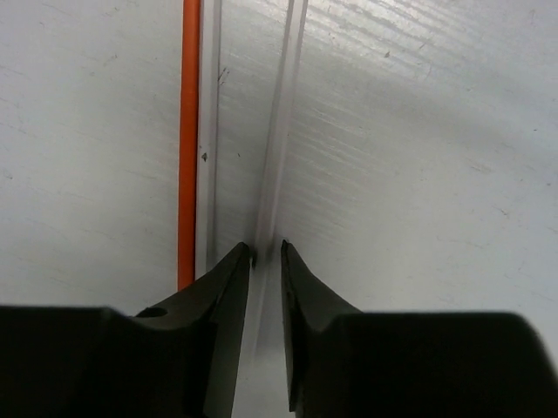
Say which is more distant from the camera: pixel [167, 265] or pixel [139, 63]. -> pixel [167, 265]
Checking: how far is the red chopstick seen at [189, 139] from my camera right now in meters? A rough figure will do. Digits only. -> 0.13
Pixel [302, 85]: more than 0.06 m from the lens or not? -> yes
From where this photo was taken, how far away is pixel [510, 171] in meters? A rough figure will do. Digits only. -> 0.13
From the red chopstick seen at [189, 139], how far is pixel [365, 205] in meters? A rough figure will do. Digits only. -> 0.07
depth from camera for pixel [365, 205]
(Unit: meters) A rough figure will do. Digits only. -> 0.14
